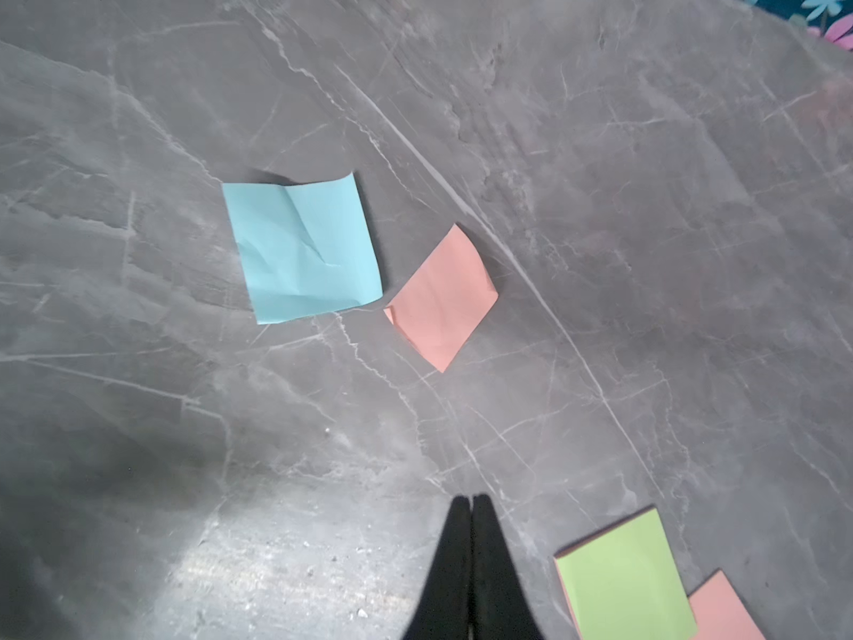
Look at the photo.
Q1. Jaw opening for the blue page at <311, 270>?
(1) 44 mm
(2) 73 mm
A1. 2

